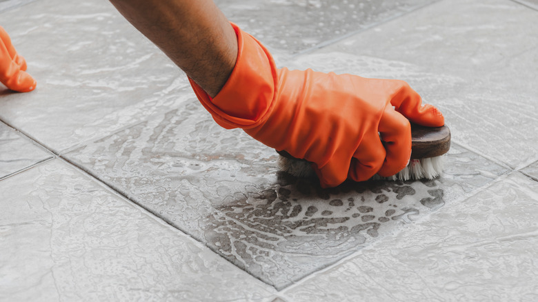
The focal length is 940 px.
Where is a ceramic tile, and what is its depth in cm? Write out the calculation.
Pixel: (261, 196)
Edges: (65, 155), (503, 172)
Span in the image = sqrt((503 - 65)^2 + (172 - 155)^2) = 438 px
Real span: about 42.5 cm
Depth = focal length * real span / span in the image = 940 * 42.5 / 438 = 91.2 cm
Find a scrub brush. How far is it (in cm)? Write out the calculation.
Pixel: (416, 166)
Edges: (281, 169), (447, 151)
Span in the image = sqrt((447 - 281)^2 + (169 - 151)^2) = 167 px
Real span: about 16.3 cm
Depth = focal length * real span / span in the image = 940 * 16.3 / 167 = 91.7 cm
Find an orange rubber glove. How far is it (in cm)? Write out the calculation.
Pixel: (321, 115)
Edges: (190, 80), (441, 125)
Span in the image = sqrt((441 - 190)^2 + (125 - 80)^2) = 255 px
Real span: about 23.7 cm
Depth = focal length * real span / span in the image = 940 * 23.7 / 255 = 87.4 cm
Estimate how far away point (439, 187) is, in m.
0.913
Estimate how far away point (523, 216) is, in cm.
87.2
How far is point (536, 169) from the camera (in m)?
0.936
